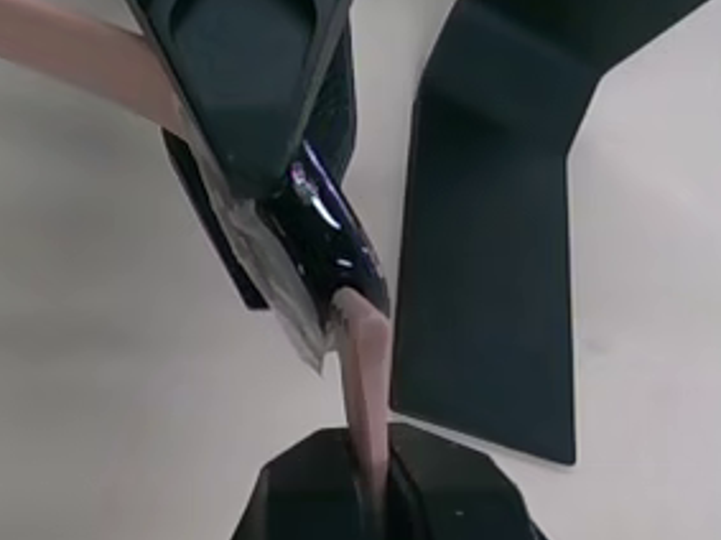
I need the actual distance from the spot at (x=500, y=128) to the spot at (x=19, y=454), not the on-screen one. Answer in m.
Roughly 0.160 m in a straight line.
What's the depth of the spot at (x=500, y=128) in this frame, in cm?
Maybe 27.3 cm.
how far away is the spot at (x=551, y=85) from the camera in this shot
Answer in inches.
I'd estimate 11.4 in.
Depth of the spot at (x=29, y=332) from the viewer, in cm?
Roughly 17.3 cm from the viewpoint.
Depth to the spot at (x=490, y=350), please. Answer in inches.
Approximately 9.5 in.
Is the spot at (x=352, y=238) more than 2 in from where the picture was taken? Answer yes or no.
Yes
